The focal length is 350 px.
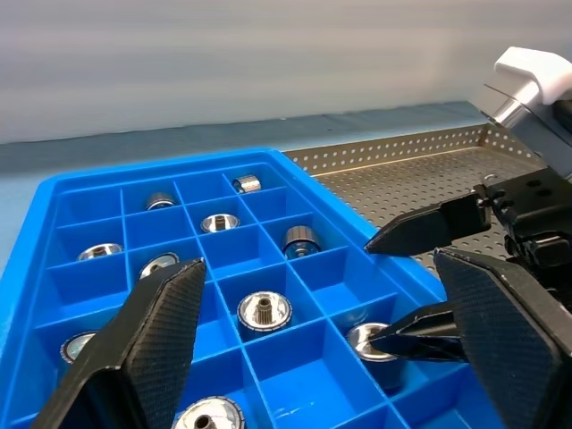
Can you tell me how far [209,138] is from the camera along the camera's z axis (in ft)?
1.960

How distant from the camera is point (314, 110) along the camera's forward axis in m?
0.733

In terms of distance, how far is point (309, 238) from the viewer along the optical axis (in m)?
0.281

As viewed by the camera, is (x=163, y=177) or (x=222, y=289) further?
(x=163, y=177)

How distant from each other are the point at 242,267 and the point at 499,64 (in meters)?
0.222

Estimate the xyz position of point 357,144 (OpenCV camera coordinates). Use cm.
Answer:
(10.0, -10.2, 50.1)

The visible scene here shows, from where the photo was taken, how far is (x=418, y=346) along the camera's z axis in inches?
6.72

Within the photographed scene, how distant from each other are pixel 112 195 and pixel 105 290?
0.114 m

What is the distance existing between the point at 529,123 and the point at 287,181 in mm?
238

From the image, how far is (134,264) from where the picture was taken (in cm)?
25.9

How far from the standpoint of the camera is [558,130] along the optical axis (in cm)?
13.7

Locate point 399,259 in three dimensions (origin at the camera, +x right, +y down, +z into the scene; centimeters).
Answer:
(7.2, 2.8, 22.2)

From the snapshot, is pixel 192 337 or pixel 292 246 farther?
pixel 292 246

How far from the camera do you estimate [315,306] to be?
0.712 ft

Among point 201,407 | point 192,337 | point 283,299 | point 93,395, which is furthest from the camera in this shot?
point 283,299

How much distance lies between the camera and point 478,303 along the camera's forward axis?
0.083 m

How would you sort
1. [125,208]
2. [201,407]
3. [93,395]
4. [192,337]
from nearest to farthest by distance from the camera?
[93,395] < [192,337] < [201,407] < [125,208]

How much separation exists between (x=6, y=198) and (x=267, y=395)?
394 mm

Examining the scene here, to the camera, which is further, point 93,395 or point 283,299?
point 283,299

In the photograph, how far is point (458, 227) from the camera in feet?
0.682

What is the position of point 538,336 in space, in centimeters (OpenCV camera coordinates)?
(4.6, 2.2, 6.3)

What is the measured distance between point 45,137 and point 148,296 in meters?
0.632

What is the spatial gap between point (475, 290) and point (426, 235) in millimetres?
138
